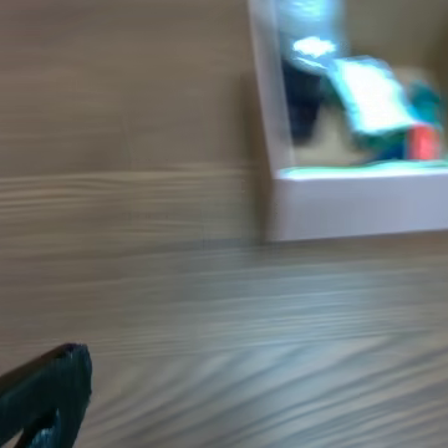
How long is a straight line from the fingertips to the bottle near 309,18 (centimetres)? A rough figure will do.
It measures 24 centimetres.
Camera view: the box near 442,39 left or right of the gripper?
Right for the box near 442,39.
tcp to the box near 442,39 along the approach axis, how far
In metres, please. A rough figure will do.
Roughly 0.35 metres ahead of the tips.
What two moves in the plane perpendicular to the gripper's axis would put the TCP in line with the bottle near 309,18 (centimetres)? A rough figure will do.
Shift 2 centimetres to the right and 8 centimetres up.
